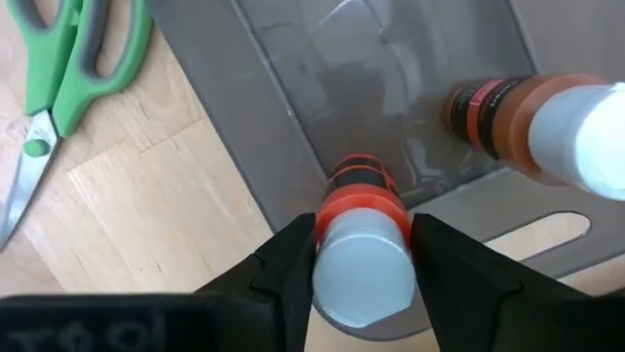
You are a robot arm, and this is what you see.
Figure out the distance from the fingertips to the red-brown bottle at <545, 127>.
The distance separating the red-brown bottle at <545, 127> from the fingertips is 5.9 cm.
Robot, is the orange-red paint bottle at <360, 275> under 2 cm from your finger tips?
no
